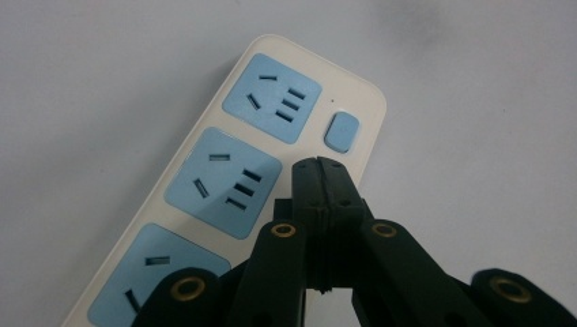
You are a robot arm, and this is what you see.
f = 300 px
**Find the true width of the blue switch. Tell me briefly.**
The blue switch: about 0.012 metres.

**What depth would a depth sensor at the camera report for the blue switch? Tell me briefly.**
Roughly 0.128 metres from the viewpoint.

